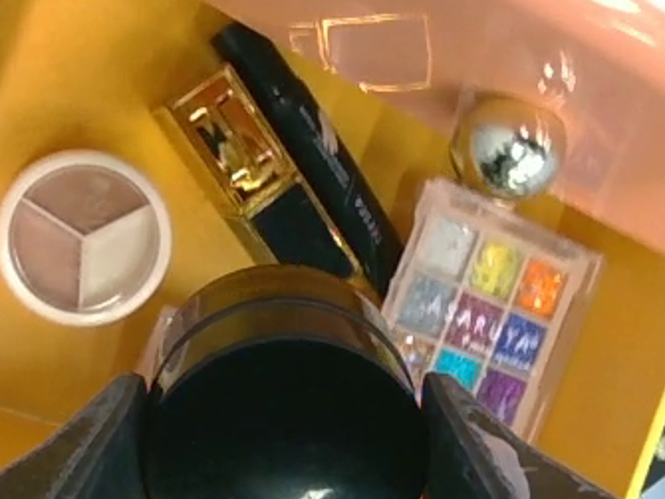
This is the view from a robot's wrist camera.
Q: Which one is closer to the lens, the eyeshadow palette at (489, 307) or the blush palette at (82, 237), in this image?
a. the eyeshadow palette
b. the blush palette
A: b. the blush palette
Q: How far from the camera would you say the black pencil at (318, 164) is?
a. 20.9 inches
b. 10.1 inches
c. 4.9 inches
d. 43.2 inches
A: b. 10.1 inches
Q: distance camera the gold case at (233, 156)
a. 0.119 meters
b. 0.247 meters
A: b. 0.247 meters
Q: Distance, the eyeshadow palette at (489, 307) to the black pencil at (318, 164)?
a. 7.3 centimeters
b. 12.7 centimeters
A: a. 7.3 centimeters
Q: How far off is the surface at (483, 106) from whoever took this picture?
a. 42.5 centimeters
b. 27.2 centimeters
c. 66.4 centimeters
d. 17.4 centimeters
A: d. 17.4 centimeters
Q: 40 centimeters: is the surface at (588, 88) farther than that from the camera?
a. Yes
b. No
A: b. No
